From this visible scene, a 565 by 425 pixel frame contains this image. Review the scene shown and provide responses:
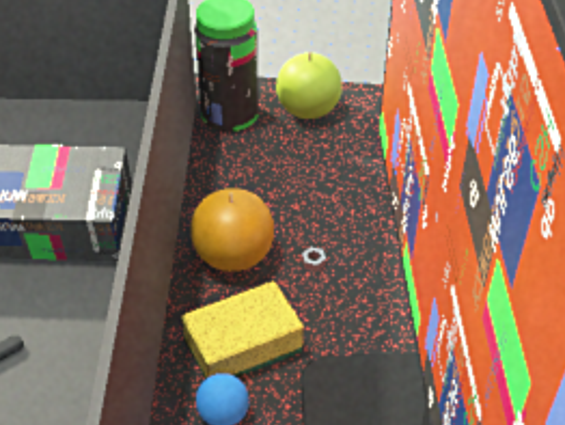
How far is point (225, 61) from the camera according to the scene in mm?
972

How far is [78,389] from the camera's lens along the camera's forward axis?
2.643ft

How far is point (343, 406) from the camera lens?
787 mm

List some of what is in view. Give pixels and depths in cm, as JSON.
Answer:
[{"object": "sponge", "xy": [242, 333], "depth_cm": 80.7}, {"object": "jar", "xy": [227, 63], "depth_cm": 97.4}, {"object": "box", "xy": [31, 201], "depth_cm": 87.6}]

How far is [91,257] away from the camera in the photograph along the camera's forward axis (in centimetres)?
90.5

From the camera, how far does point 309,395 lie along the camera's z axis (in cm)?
79.4

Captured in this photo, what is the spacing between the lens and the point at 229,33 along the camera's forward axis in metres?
0.95

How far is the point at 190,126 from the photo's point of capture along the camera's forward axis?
1.03 metres
